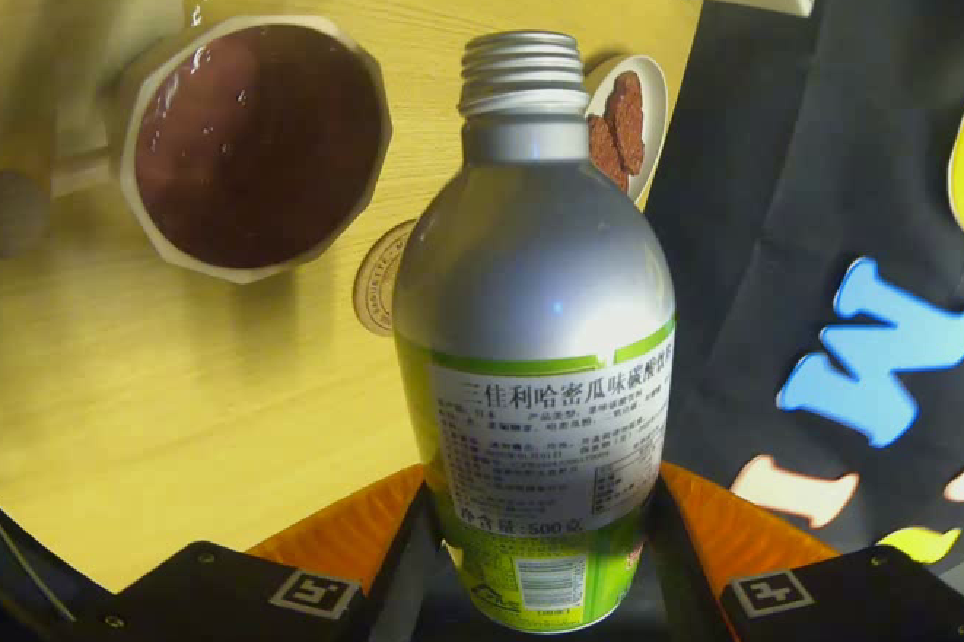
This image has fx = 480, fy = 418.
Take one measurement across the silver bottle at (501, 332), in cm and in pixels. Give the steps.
True span ≈ 5.7 cm
Edges: (393, 332), (674, 332)
Span in pixels = 674 - 393 = 281 px
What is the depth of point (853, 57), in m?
0.539
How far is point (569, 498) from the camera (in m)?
0.094
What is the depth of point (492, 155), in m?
0.091
